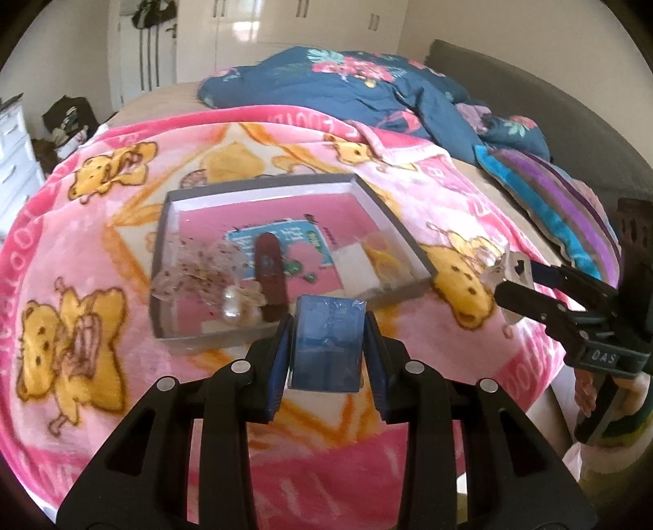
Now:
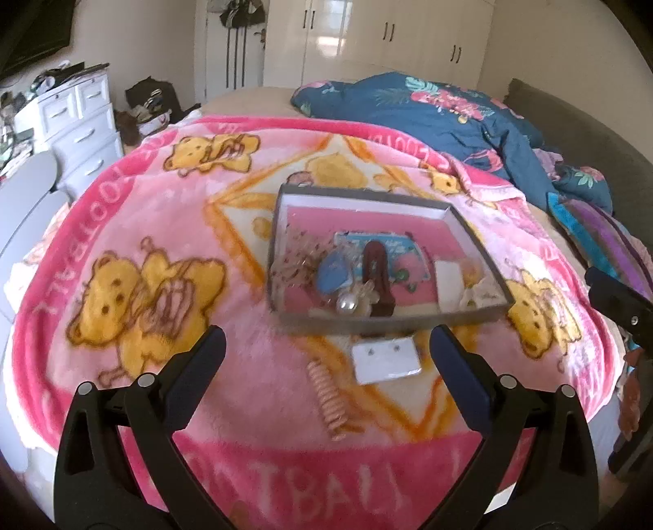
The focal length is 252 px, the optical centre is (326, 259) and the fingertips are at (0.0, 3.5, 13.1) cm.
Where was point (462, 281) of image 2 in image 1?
[369, 260]
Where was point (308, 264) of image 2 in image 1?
[193, 274]
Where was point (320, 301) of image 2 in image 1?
[209, 312]
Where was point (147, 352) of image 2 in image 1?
[75, 395]
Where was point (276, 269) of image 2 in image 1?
[156, 288]
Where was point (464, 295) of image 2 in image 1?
[373, 275]
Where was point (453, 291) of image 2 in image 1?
[360, 273]
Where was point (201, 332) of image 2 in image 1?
[110, 366]
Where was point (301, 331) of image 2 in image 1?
[195, 349]
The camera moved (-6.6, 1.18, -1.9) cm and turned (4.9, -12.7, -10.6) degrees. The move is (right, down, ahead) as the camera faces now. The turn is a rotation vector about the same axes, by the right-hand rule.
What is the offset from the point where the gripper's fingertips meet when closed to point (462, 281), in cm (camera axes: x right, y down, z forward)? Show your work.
Match in image 1: (369, 260)
Lens distortion: too large to triangulate
Depth ≈ 28.9 cm
Right of the camera ≈ 17.5 cm
Down from the camera ≈ 2.8 cm
From the fingertips = (right, down, depth) − fingertips = (17.5, 2.8, 28.9) − (0.0, 3.5, 13.1) = (17.5, -0.7, 15.8) cm
Between the fingers? no
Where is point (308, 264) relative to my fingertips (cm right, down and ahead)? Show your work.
Match in image 1: (193, 274)
Lens distortion: too large to triangulate
Depth ≈ 26.6 cm
Right of the camera = (x − centre x) × depth / focal length = (308 − 326) × 26.6 / 252 = -1.9 cm
Down from the camera = (y − centre y) × depth / focal length = (264 − 259) × 26.6 / 252 = 0.5 cm
From the fingertips = (right, down, depth) − fingertips = (-1.9, 0.5, 26.6) − (0.0, 3.5, 13.1) = (-1.9, -3.0, 13.5) cm
Between the fingers? no
